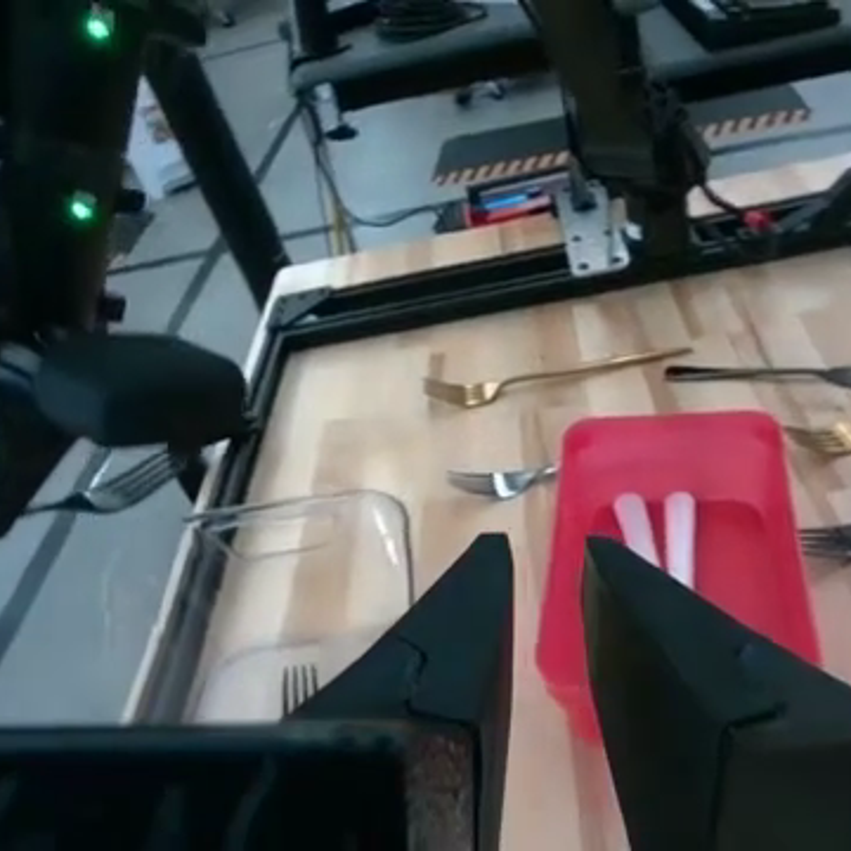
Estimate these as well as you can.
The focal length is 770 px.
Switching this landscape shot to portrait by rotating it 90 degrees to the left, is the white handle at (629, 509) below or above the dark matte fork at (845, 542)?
Below.
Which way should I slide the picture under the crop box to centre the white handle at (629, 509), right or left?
Left.
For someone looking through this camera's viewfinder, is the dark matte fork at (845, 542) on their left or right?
Right.
